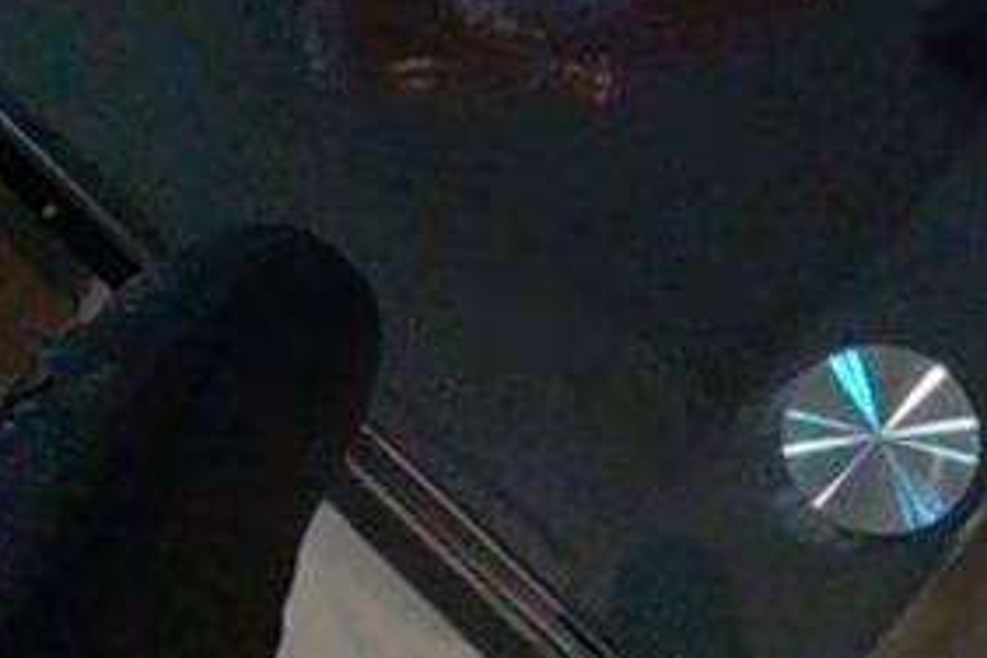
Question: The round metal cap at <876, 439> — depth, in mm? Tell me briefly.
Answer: The round metal cap at <876, 439> has a depth from the camera of 204 millimeters.

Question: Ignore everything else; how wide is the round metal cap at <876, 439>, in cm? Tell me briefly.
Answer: The round metal cap at <876, 439> has a width of 3.0 centimeters.

